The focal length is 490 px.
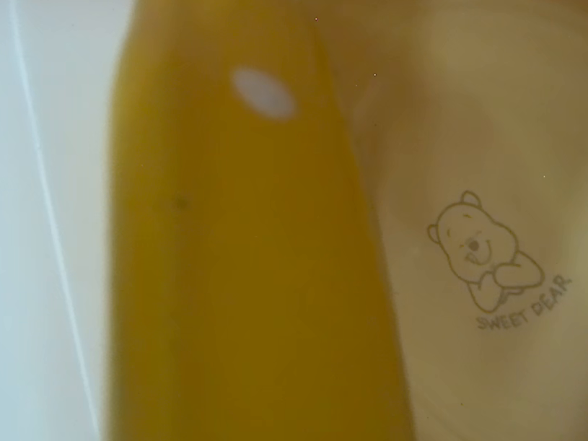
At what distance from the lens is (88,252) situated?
0.633 feet

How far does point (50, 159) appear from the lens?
177mm

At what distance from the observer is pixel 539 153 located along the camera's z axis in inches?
5.14

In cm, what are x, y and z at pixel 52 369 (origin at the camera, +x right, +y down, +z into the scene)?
(-9.1, 5.2, 19.6)

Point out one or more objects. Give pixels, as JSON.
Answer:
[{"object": "yellow dotted plate", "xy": [226, 287]}]

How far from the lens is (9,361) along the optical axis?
0.622ft

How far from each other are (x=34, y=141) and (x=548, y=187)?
16.6 cm

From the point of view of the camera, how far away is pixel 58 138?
17.5 centimetres

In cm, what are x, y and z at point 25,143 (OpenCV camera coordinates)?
(-9.1, -2.5, 17.2)

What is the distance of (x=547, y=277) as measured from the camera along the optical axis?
14.0 cm

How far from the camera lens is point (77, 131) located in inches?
6.96

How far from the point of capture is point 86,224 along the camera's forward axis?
0.622 ft
